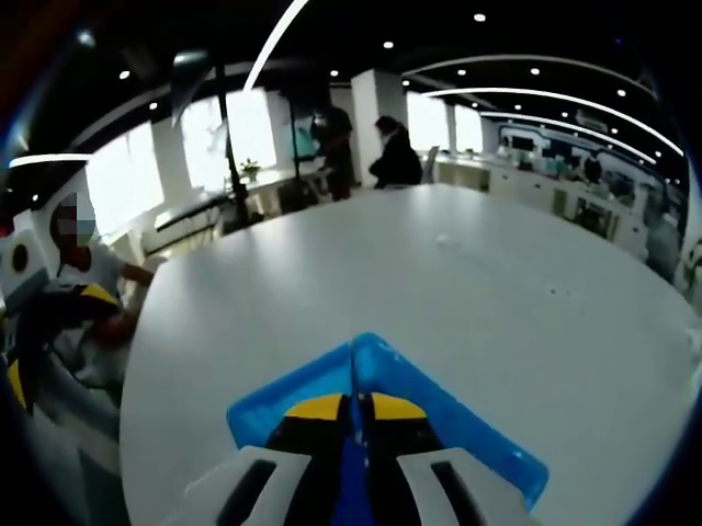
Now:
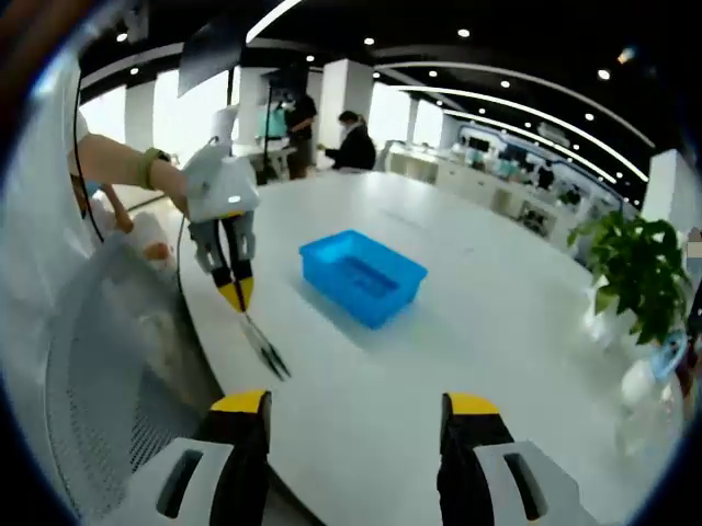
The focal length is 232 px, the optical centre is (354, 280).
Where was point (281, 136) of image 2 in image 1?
[313, 156]
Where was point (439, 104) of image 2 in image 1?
[474, 106]
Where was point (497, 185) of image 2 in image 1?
[553, 186]
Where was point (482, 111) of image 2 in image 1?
[517, 107]
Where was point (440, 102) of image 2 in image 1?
[475, 104]
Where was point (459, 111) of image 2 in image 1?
[495, 111]
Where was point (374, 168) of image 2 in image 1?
[422, 181]
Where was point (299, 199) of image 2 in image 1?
[313, 236]
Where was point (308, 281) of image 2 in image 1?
hidden
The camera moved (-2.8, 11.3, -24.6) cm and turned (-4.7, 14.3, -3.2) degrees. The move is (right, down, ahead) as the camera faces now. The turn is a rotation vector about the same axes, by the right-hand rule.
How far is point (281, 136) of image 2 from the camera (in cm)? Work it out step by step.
Match in image 1: (313, 156)
Lens distortion: too large to triangulate
Depth ≈ 165.4 cm
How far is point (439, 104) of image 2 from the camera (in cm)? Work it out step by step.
Match in image 1: (474, 106)
Lens distortion: too large to triangulate
Depth ≈ 464.6 cm
